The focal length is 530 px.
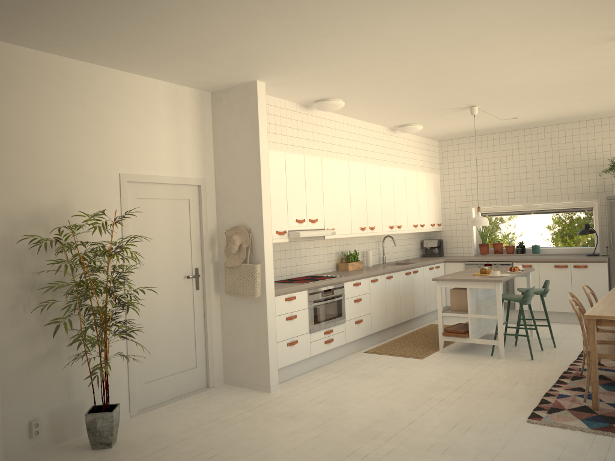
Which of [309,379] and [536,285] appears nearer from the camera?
[309,379]

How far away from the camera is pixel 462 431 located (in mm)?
3809

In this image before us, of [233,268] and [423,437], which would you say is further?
[233,268]

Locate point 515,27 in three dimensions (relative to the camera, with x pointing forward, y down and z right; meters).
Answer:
(3.89, -1.45, 1.51)

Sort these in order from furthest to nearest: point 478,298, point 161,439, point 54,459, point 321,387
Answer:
point 478,298 → point 321,387 → point 161,439 → point 54,459

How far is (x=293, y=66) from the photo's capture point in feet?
15.0

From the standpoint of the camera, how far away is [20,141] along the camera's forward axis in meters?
3.79

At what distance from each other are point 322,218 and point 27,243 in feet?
10.7

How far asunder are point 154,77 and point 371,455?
3.54 m

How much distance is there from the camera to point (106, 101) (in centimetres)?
435

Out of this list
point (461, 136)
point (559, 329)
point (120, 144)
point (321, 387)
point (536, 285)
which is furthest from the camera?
point (461, 136)

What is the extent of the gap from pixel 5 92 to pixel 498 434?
13.8 feet

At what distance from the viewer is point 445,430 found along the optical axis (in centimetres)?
386

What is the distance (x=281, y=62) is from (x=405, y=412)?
3.03 metres

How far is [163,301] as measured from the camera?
478 cm

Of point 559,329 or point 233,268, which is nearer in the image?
point 233,268

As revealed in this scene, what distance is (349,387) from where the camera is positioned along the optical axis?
16.3ft

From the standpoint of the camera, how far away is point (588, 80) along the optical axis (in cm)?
547

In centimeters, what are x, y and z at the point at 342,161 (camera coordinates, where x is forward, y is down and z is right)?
(660, -81, 44)

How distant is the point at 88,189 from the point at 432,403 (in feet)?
10.8

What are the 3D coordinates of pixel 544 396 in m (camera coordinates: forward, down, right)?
(4.39, 1.40, 1.95)

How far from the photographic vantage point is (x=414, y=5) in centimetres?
340

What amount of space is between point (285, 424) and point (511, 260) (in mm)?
5026
